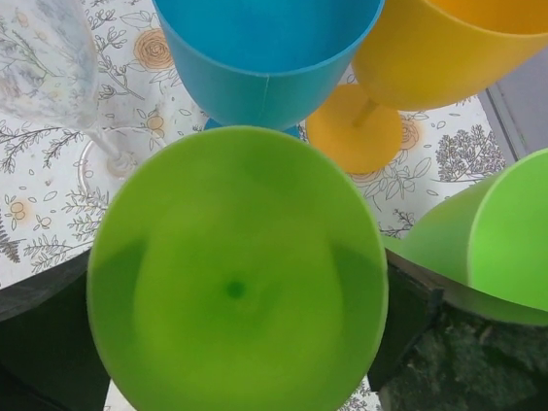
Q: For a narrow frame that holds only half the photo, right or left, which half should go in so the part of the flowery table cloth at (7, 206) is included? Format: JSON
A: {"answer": "left"}
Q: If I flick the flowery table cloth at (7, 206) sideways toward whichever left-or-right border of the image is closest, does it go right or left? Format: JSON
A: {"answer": "left"}
